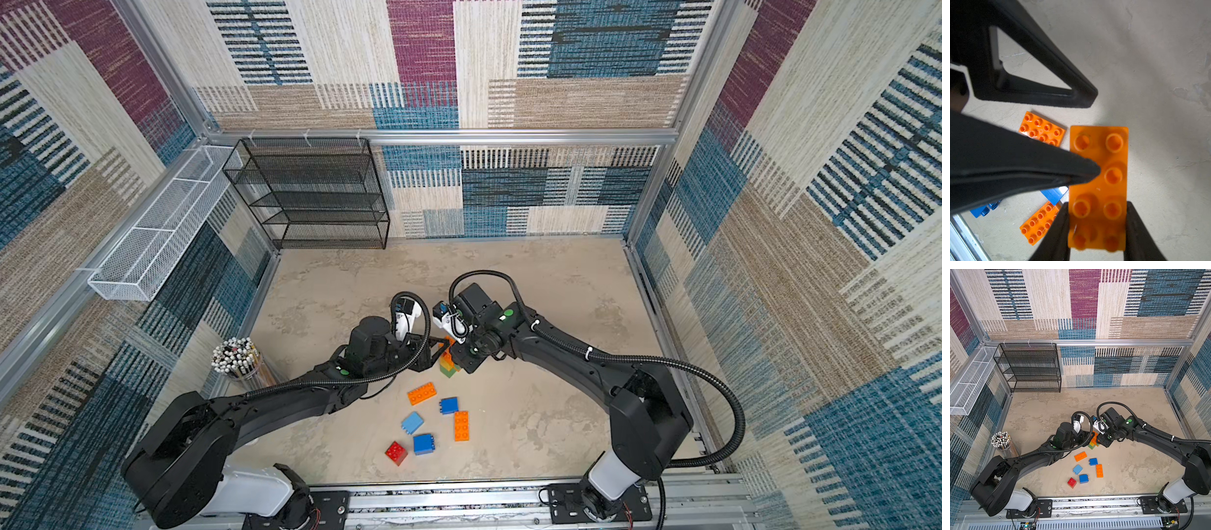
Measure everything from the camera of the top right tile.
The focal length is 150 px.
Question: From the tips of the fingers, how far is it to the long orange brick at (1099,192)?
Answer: 0.021 meters

